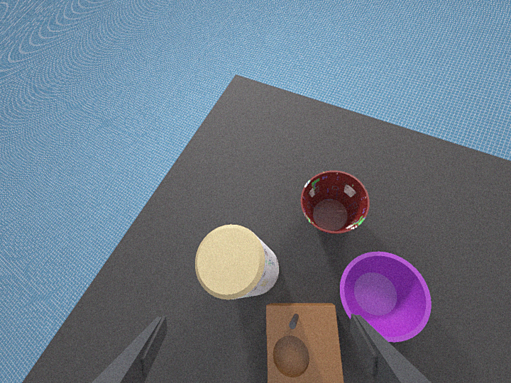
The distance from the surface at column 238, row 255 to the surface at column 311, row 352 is 5.1 inches.
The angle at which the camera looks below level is 66°.
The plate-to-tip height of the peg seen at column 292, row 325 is 2.6 inches.
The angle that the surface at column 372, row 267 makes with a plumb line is 33°.
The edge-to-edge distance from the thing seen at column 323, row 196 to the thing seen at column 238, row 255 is 2.1 inches.
